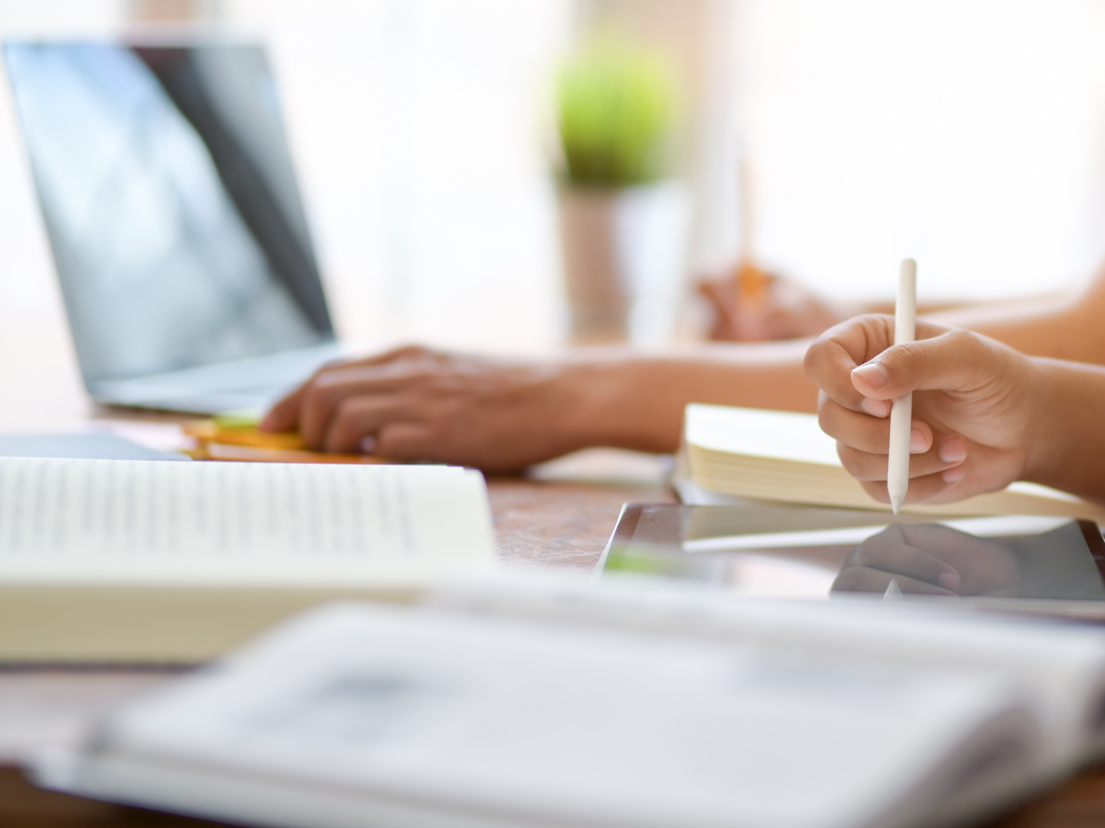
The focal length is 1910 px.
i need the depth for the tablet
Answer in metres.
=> Approx. 0.71 meters.
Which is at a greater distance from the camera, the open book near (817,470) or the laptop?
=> The laptop.
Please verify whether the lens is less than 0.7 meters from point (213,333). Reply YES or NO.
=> NO.
